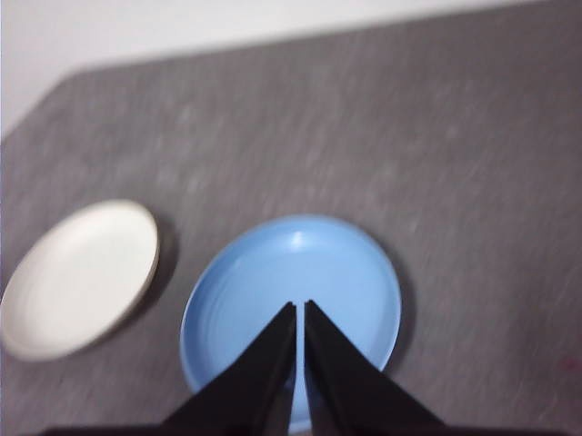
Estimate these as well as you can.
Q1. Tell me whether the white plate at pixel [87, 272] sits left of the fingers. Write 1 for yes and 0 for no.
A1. 1

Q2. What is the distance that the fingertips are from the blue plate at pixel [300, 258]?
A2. approximately 29.0 centimeters

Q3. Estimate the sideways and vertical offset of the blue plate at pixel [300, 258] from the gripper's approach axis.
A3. right 0.2 centimeters and down 11.7 centimeters

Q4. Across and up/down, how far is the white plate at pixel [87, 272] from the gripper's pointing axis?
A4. left 25.2 centimeters and down 16.8 centimeters

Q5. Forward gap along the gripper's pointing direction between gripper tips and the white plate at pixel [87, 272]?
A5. approximately 33.2 centimeters

